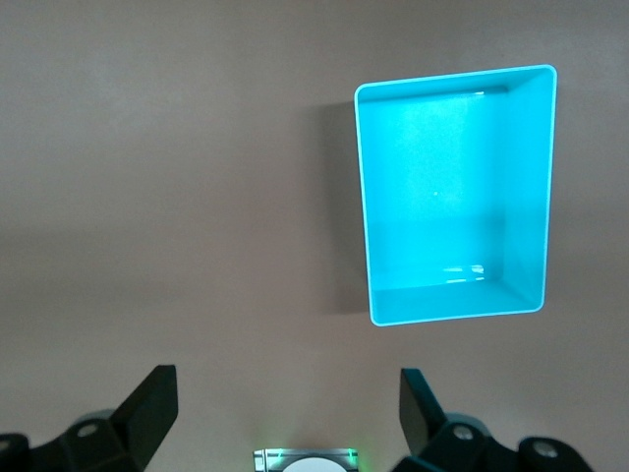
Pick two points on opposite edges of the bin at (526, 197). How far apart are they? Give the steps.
Actual size ≈ 25.3 cm
Edge pixels: (362, 203), (550, 189)
Size in pixels = √((550 − 362)² + (203 − 189)²) = 189 px
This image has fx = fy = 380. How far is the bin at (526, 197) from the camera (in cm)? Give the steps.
Distance = focal length × actual size ÷ size in pixels = 380 × 25.3 ÷ 189 = 50.9 cm
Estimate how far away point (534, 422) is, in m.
0.689
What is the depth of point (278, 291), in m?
0.630
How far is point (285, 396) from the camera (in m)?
0.682
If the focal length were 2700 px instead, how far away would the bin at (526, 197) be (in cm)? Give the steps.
Distance = focal length × actual size ÷ size in pixels = 2700 × 25.3 ÷ 189 = 361.4 cm
